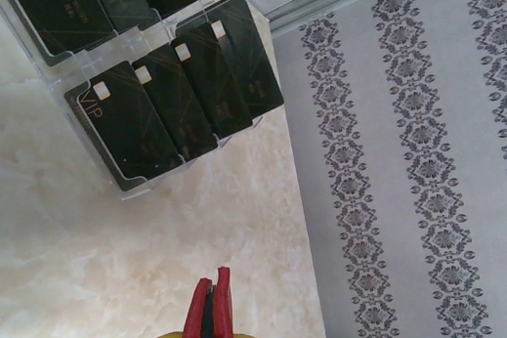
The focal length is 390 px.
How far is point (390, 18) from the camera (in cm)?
67.4
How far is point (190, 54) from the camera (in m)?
0.290
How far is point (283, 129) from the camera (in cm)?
67.7
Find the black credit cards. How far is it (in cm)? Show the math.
Location: (163, 104)
Edges: (150, 53), (202, 152)
Size in pixels = sqrt((202 - 150)**2 + (152 - 53)**2) = 112 px
True size ~ 8.3 cm
Depth = focal length * true size / size in pixels = 390 * 8.3 / 112 = 28.9 cm
